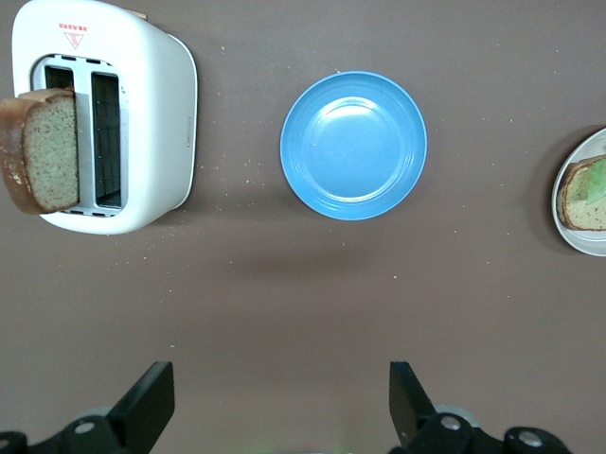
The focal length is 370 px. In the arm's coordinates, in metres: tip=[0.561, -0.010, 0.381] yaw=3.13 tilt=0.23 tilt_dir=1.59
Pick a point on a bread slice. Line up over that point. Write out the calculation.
Bread slice: at (39, 147)
Going straight down, the gripper lands at: (296, 194)
Offset right in the image: about -0.210 m
Offset up in the image: about 0.087 m
Image right, in the arm's axes = (cos(yaw), sin(yaw)) = (cos(3.13), sin(3.13)) = (-1.000, 0.012)
Image up, in the arm's axes = (-sin(yaw), cos(yaw)) = (-0.012, -1.000)
Move = offset right * image right + offset up * image up = -0.210 * (-1.000, 0.012) + 0.087 * (-0.012, -1.000) = (0.209, -0.090) m
Goal = tip + move = (0.561, -0.010) + (0.209, -0.090) = (0.770, -0.100) m
Distance to move = sqrt(0.209^2 + (-0.090)^2) = 0.228 m
Lined up already (within 0.02 m)? 0.228 >= 0.02, so no
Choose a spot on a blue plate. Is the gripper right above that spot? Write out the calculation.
Blue plate: at (354, 141)
Going straight down, the gripper lands at: (296, 194)
Offset right in the image: about 0.082 m
Offset up in the image: about 0.070 m
Image right, in the arm's axes = (cos(yaw), sin(yaw)) = (cos(3.13), sin(3.13)) = (-1.000, 0.012)
Image up, in the arm's axes = (-sin(yaw), cos(yaw)) = (-0.012, -1.000)
Move = offset right * image right + offset up * image up = 0.082 * (-1.000, 0.012) + 0.070 * (-0.012, -1.000) = (-0.083, -0.069) m
Goal = tip + move = (0.561, -0.010) + (-0.083, -0.069) = (0.478, -0.079) m
Distance to move = sqrt((-0.083)^2 + (-0.069)^2) = 0.108 m
Lined up (within 0.02 m)? 0.108 >= 0.02, so no
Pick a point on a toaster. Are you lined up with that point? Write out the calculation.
Toaster: at (129, 71)
Going straight down, the gripper lands at: (296, 194)
Offset right in the image: about -0.149 m
Offset up in the image: about 0.149 m
Image right, in the arm's axes = (cos(yaw), sin(yaw)) = (cos(3.13), sin(3.13)) = (-1.000, 0.012)
Image up, in the arm's axes = (-sin(yaw), cos(yaw)) = (-0.012, -1.000)
Move = offset right * image right + offset up * image up = -0.149 * (-1.000, 0.012) + 0.149 * (-0.012, -1.000) = (0.147, -0.151) m
Goal = tip + move = (0.561, -0.010) + (0.147, -0.151) = (0.708, -0.161) m
Distance to move = sqrt(0.147^2 + (-0.151)^2) = 0.211 m
Lined up (within 0.02 m)? 0.211 >= 0.02, so no
